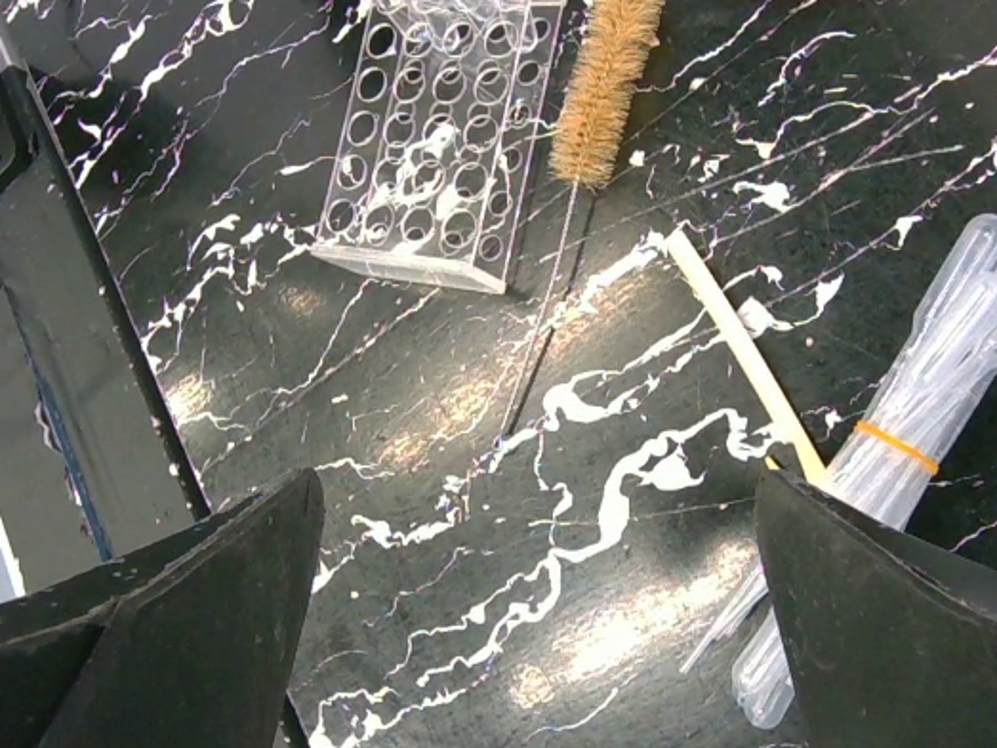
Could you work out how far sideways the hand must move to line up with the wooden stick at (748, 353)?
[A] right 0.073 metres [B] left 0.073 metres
[A]
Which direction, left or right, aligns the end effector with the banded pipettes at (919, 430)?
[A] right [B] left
[A]
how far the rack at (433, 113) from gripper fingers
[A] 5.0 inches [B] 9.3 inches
[B]
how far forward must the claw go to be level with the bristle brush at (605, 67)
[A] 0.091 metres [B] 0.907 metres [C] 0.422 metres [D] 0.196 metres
[D]
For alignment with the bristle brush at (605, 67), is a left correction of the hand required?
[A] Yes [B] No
[B]
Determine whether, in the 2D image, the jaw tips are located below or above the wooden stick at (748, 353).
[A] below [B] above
[A]
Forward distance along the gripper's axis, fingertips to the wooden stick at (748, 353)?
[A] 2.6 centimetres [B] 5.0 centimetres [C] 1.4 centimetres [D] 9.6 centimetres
[D]
